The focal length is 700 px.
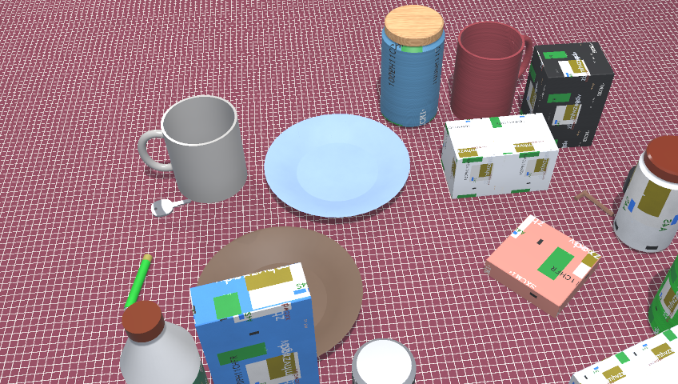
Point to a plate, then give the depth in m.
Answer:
(337, 166), 0.912 m

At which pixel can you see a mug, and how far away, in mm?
[485, 76], 900 mm

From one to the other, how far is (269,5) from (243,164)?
408mm

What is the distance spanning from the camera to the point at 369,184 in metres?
0.888

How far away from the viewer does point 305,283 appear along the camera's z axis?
22.13 inches

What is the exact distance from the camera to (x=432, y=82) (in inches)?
35.92

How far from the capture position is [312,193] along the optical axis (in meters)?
0.880

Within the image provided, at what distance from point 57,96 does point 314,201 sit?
0.445 meters

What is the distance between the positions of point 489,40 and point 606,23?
0.925ft

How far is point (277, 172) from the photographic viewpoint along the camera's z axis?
2.925 feet

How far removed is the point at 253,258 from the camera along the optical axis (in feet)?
2.645

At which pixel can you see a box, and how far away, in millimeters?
[568,90], 855 millimeters

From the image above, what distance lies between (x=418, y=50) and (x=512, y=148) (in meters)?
0.167

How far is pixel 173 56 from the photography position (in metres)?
1.089

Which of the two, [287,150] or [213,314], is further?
[287,150]

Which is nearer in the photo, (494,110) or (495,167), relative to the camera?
(495,167)

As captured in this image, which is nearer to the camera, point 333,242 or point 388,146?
point 333,242

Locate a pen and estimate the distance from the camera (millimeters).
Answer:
(138,281), 788 millimeters

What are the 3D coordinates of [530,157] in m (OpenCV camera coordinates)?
(0.227, -0.041, 0.831)

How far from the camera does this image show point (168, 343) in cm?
55.4

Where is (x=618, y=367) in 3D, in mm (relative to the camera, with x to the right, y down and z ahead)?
(252, 158, 631)
